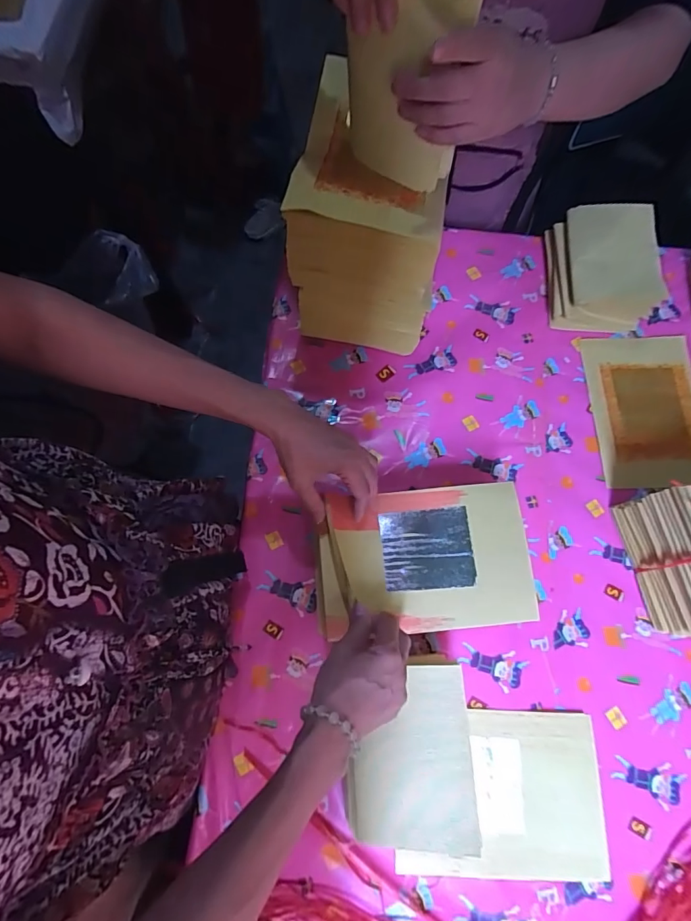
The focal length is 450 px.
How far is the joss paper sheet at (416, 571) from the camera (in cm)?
49.5
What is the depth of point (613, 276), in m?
0.602
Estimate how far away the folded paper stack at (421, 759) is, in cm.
44.6
